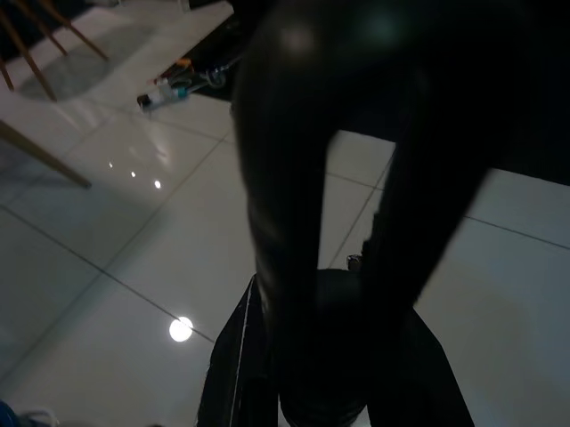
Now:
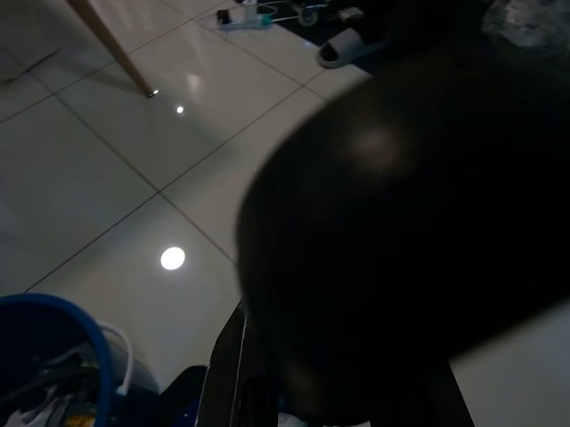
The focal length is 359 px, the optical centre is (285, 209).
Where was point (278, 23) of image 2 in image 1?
[195, 92]
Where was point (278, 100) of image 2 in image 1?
[200, 159]
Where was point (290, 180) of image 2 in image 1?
moved
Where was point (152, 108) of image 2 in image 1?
[91, 197]
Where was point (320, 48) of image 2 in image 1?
[232, 104]
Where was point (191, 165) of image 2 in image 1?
[129, 238]
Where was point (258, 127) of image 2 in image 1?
[185, 188]
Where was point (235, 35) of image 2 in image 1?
[158, 112]
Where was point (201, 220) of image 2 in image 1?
[143, 286]
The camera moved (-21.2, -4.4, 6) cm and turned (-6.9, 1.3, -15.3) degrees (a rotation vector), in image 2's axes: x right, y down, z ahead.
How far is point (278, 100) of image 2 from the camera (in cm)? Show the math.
Same point in image 1: (200, 159)
Lens distortion: small
Without the rotation = (200, 159) rotated by (6.9, -1.3, 15.3) degrees = (212, 91)
Shift in x = 212 - 278 = -66 px
Pixels from centre = 212 - 285 = -73 px
Depth = (focal length · move right - pixels from centre · move ahead) / shift = (359 · (-21.2) - (-73) · 6) / (-66) = (-7610.8 - (-438)) / (-66) = -7172.8 / (-66) = 108.7 cm
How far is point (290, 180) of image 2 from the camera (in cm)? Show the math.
Same point in image 1: it moved, so can't triangulate
Depth by eye ≈ 7.7 cm
